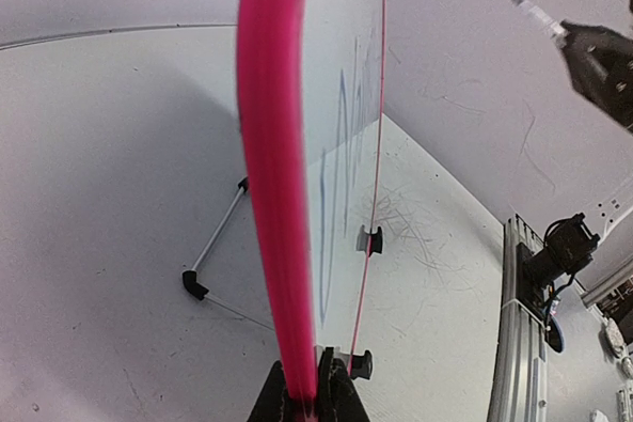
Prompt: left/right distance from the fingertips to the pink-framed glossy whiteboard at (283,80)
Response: Left by 3 millimetres.

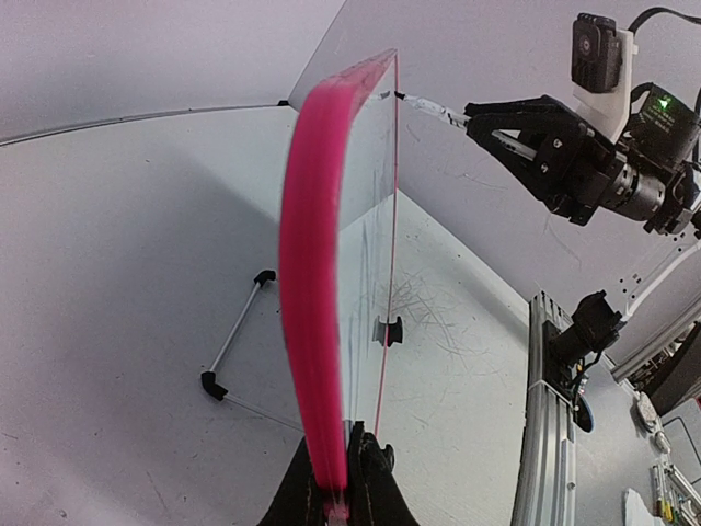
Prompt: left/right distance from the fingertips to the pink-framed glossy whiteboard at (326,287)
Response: Left by 2 millimetres.

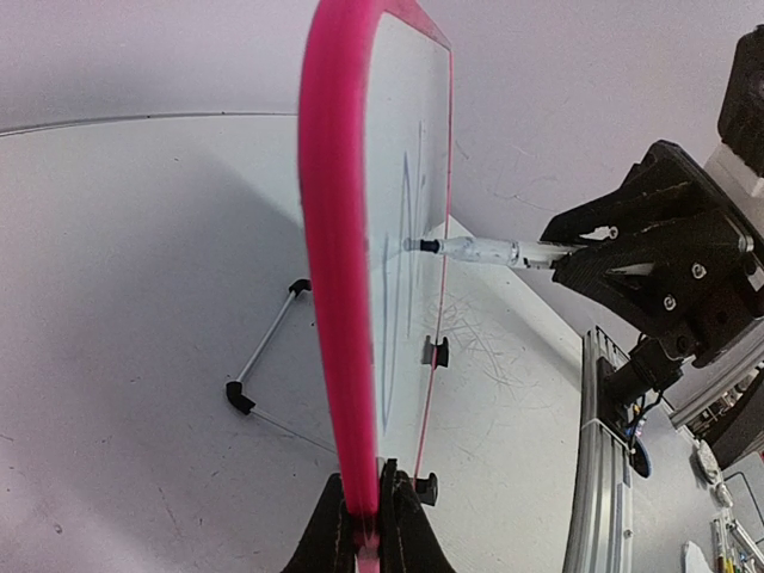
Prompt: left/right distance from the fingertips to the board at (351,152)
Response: Left by 2 millimetres.

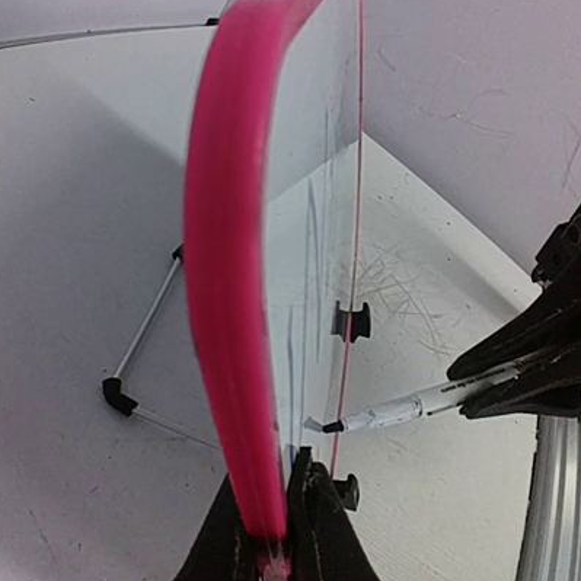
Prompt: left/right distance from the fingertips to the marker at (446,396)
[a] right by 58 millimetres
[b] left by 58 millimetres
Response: [a] right by 58 millimetres

